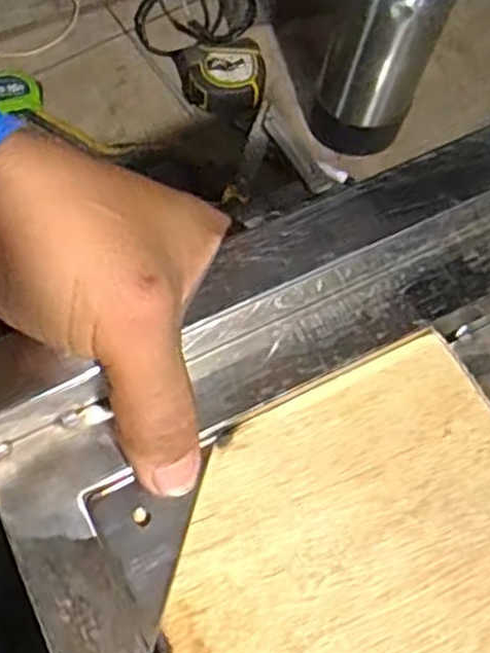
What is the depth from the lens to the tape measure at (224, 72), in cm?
80.1
